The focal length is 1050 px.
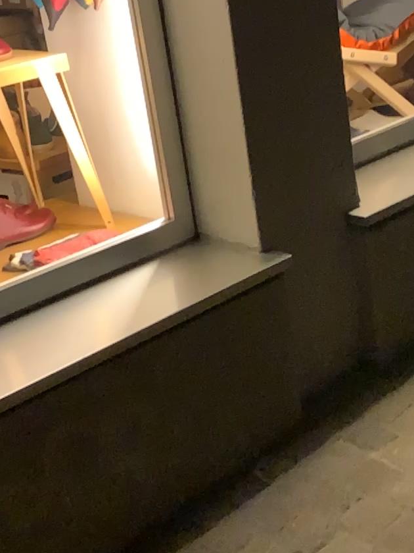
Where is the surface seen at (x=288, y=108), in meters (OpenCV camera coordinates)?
(0.19, -0.39, 2.39)

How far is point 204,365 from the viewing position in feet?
7.48

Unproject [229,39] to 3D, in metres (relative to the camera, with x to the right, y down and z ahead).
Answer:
(0.05, -0.51, 2.23)

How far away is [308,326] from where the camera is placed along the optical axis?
254cm

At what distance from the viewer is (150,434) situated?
2.20 meters

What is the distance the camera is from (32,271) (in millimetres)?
2374

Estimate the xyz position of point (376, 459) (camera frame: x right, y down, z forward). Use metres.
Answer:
(0.38, 0.41, 2.33)

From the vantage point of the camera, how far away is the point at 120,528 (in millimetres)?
2197

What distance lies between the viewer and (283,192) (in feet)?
8.00

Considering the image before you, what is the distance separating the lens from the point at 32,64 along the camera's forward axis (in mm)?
2618

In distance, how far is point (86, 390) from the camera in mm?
2053

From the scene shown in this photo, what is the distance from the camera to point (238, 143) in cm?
233
